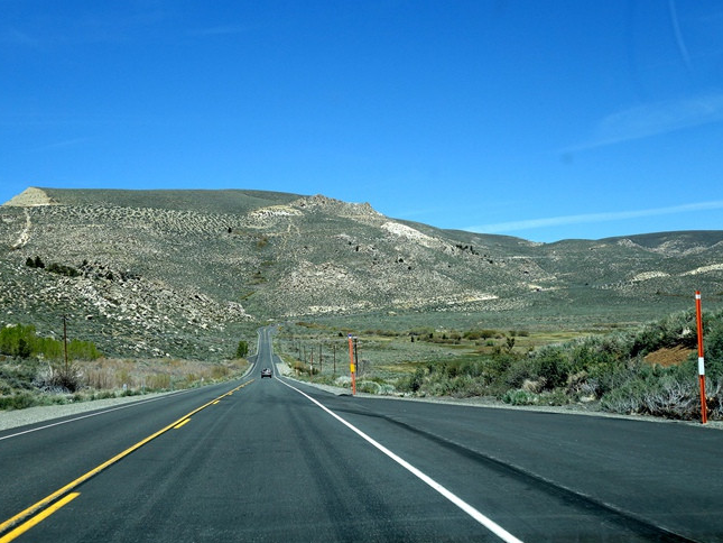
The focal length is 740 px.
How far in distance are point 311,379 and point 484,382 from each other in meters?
33.7

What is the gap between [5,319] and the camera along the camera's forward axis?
6286cm

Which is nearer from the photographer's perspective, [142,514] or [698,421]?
[142,514]

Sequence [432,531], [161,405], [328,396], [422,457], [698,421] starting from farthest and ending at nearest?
[328,396]
[161,405]
[698,421]
[422,457]
[432,531]

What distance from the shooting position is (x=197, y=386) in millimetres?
54213

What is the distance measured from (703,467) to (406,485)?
4.00 meters

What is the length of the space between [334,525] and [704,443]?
7.72 m

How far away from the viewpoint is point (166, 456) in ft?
41.0

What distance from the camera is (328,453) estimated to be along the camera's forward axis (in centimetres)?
1243

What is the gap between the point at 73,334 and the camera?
2691 inches

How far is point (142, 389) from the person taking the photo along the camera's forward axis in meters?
47.5

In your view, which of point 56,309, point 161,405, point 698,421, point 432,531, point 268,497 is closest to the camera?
point 432,531

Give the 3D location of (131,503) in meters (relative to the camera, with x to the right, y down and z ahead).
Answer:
(-2.63, 2.65, 8.34)

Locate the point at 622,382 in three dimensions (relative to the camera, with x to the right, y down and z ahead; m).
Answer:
(7.37, 3.13, 21.65)

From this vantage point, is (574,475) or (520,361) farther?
(520,361)

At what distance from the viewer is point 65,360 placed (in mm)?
46554

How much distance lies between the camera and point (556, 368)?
26.7 metres

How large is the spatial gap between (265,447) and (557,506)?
696 centimetres

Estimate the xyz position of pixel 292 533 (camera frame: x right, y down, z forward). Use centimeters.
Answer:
(-65, 241, 683)

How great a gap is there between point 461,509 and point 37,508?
466 cm

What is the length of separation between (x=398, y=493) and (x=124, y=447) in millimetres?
7208

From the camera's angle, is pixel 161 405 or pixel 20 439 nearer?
pixel 20 439

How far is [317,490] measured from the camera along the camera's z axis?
9.00 meters
